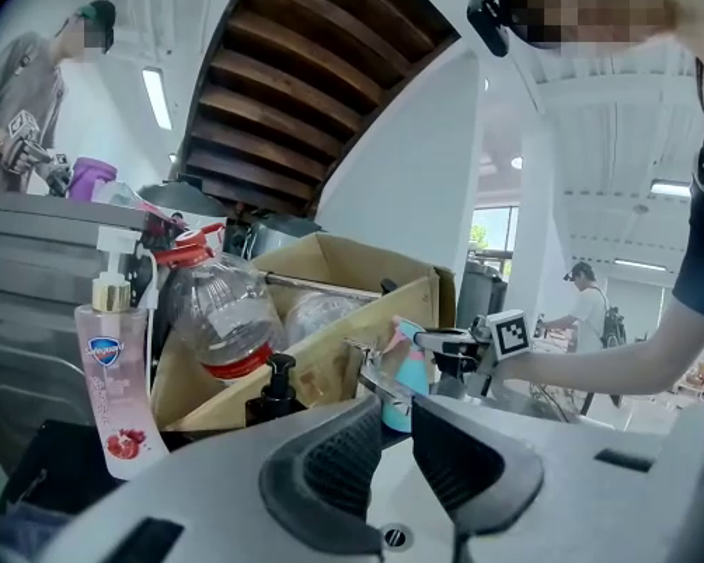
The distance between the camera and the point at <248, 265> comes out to 52.4 cm.
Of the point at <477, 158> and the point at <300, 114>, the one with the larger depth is the point at <300, 114>.
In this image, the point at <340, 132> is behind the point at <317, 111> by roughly 21.0 cm.
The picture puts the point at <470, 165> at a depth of 84.3 cm.
